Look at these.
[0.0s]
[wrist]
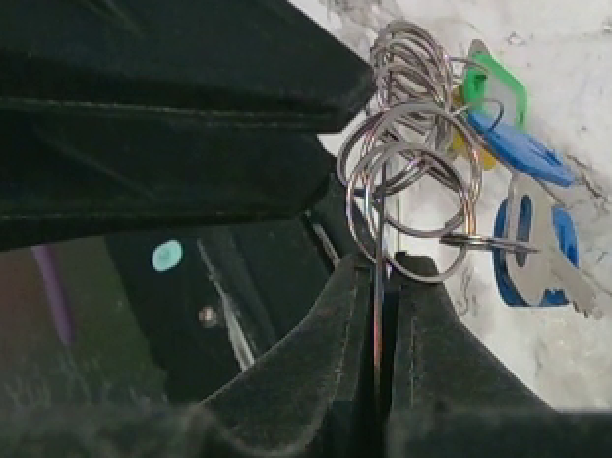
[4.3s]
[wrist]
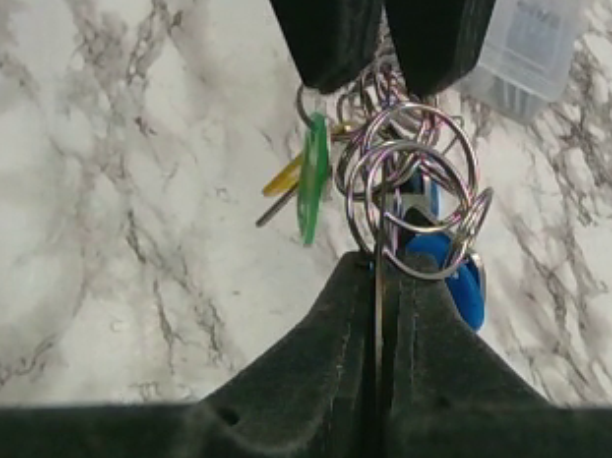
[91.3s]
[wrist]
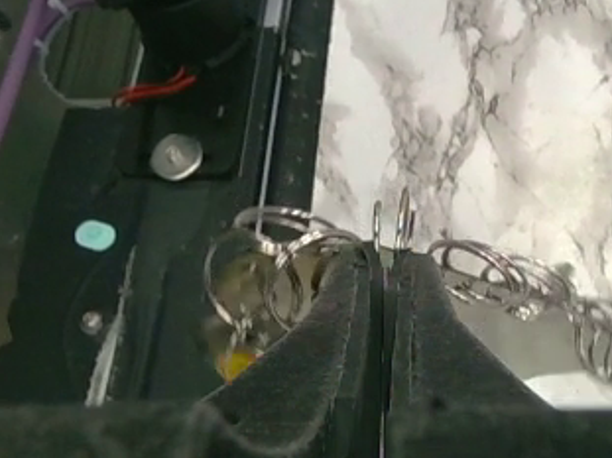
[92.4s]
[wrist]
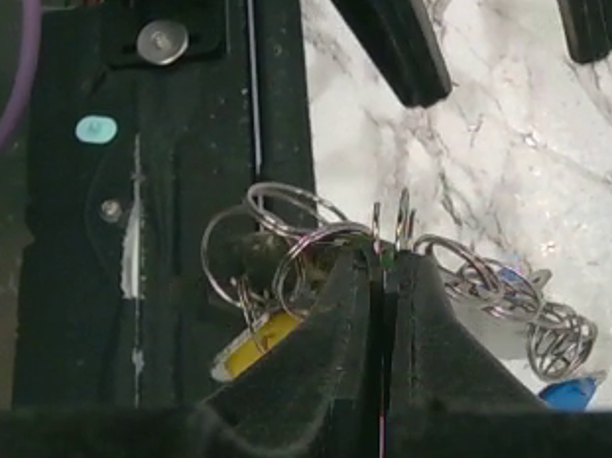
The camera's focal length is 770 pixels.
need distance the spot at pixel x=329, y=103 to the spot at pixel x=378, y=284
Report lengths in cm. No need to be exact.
About 31 cm, straight-line.

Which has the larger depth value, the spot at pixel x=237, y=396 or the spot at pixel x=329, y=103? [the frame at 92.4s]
That's the spot at pixel x=329, y=103.

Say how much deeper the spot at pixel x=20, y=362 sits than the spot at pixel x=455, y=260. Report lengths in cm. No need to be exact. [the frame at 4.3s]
About 22 cm.

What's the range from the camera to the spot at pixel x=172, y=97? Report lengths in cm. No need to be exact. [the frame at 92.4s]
The camera is 44 cm from the spot at pixel x=172, y=97.

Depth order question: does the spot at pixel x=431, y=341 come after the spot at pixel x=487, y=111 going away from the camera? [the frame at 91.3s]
No

